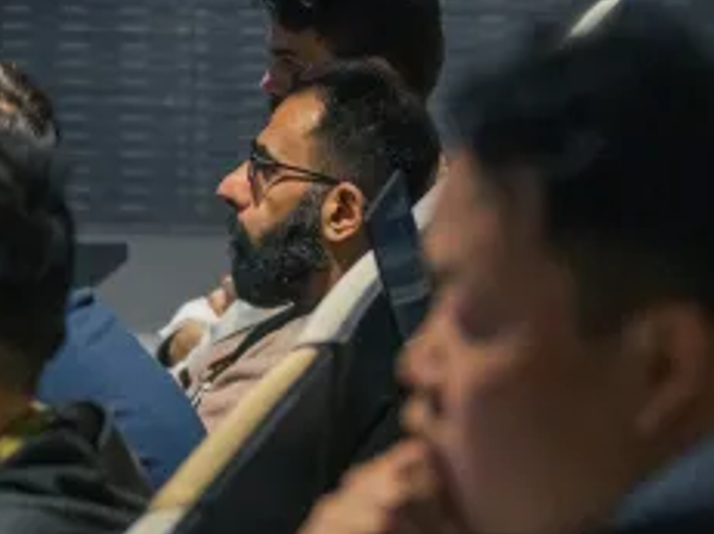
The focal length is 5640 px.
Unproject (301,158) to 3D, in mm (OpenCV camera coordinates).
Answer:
(-63, -123, 6425)

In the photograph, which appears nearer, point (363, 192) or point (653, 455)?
point (653, 455)

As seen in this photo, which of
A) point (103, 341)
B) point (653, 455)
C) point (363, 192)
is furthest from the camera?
point (363, 192)

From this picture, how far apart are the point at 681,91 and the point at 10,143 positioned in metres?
2.19

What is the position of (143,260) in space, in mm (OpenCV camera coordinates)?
(-445, -13, 11769)

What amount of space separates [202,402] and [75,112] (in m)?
5.40

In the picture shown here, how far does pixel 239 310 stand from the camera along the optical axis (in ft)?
22.4

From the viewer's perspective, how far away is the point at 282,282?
647cm

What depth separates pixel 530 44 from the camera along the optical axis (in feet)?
9.18

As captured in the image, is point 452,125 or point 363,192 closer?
point 452,125

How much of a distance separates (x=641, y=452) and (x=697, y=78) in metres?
0.20

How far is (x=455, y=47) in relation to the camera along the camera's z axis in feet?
37.7

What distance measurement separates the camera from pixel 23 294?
4.52 m

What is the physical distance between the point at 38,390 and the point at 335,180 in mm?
1587

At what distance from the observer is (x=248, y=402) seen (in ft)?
14.8

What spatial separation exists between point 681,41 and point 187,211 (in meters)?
9.01

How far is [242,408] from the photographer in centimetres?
451

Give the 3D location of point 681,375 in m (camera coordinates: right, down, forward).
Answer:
(0.14, 0.05, 2.52)

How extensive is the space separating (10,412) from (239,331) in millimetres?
2089

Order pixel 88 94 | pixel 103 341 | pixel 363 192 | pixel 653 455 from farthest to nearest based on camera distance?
pixel 88 94
pixel 363 192
pixel 103 341
pixel 653 455

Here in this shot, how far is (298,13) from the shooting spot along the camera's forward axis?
322 inches

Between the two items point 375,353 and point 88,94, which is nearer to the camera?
point 375,353

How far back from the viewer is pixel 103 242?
11565mm
